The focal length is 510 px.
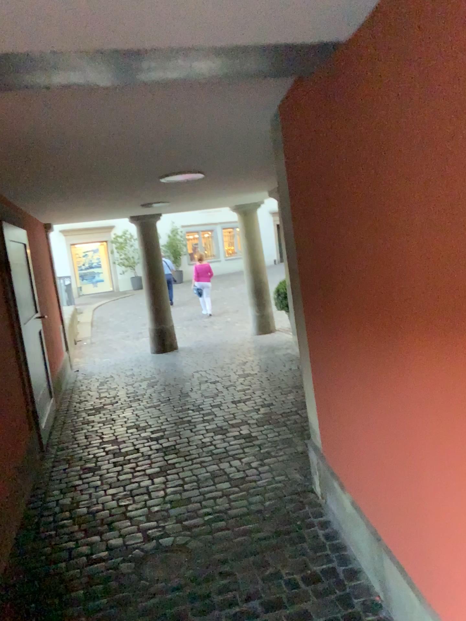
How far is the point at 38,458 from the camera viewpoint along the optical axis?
3857 mm

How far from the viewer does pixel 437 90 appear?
1090 mm

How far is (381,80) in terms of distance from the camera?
135cm

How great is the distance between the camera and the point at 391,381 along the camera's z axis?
5.21 ft

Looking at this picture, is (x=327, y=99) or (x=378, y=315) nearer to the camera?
(x=378, y=315)

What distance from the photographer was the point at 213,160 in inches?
149

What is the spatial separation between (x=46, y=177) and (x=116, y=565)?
260cm

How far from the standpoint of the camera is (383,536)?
72.4 inches

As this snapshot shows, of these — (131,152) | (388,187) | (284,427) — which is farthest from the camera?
(284,427)

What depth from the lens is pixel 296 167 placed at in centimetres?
228

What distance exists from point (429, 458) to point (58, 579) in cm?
183

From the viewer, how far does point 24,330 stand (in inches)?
164

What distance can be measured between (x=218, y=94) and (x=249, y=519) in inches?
81.1

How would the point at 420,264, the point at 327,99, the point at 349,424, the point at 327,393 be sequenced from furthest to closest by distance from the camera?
the point at 327,393
the point at 349,424
the point at 327,99
the point at 420,264

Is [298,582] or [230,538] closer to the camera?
[298,582]

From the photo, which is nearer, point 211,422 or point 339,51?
point 339,51

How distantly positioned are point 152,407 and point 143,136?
2918 mm

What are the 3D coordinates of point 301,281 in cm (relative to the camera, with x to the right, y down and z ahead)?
(34, -11, 255)

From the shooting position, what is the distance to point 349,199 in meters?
1.71

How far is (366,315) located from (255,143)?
6.12 ft

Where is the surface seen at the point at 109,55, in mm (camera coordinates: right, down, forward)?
(-354, -715, 1483)

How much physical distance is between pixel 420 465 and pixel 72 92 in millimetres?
1709

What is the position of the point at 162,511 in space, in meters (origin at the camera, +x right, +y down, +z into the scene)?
(-0.38, 1.16, 2.86)
